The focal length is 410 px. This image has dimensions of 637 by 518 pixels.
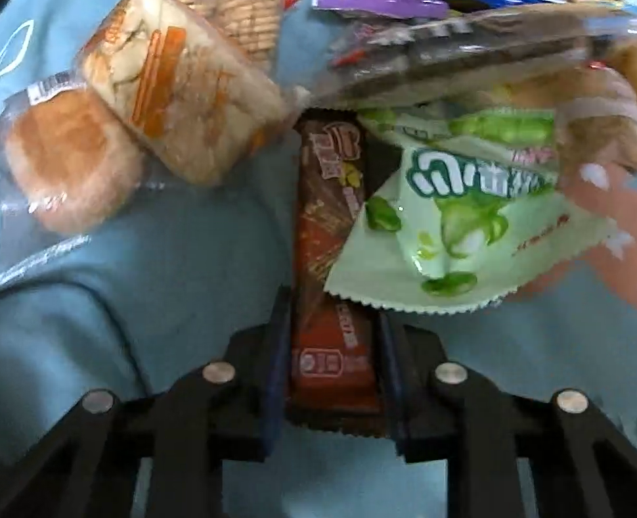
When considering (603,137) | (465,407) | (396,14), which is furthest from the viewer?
(396,14)

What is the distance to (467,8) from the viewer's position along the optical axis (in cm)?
17.4

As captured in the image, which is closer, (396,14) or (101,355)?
(101,355)

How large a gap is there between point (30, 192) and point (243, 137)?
8.5cm

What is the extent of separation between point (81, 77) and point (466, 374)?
0.17 meters

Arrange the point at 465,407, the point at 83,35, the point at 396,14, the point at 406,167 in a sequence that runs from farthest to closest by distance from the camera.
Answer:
the point at 83,35, the point at 396,14, the point at 406,167, the point at 465,407

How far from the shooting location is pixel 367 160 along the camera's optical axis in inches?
5.33

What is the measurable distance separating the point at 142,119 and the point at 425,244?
0.11m

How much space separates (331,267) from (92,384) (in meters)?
0.10

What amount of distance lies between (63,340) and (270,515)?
9.6cm

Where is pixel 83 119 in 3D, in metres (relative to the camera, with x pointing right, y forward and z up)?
(-0.093, 0.131, 0.051)

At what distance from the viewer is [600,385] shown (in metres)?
0.13

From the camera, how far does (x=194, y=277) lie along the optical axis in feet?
0.48

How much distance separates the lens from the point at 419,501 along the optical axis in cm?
11.7

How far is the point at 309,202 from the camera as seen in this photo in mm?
133

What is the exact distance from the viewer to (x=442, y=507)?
0.12m

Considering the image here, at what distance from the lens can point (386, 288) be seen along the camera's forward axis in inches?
4.20

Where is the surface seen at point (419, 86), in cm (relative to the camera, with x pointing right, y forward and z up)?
(3.2, 11.5, 5.3)

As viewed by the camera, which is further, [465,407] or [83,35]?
[83,35]

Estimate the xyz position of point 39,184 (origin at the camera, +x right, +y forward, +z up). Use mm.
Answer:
(-105, 123, 23)

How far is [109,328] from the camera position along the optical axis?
134 millimetres

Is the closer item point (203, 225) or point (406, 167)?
point (406, 167)

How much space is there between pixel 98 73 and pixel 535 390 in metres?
0.20
